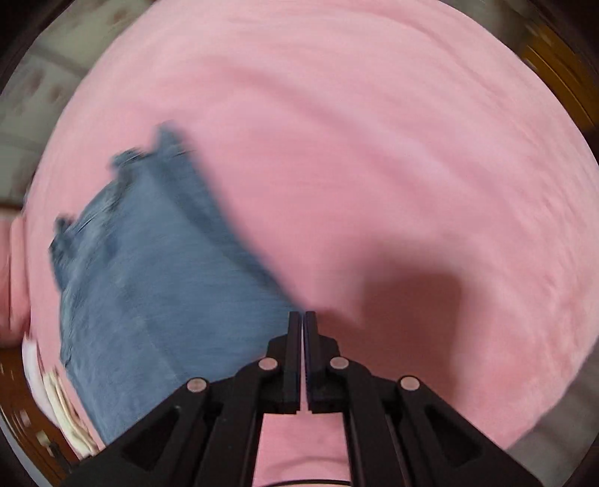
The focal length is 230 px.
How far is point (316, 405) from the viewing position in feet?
0.218

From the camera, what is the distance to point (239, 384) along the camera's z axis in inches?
2.77

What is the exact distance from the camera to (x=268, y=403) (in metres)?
0.069

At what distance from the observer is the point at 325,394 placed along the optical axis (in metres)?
0.068
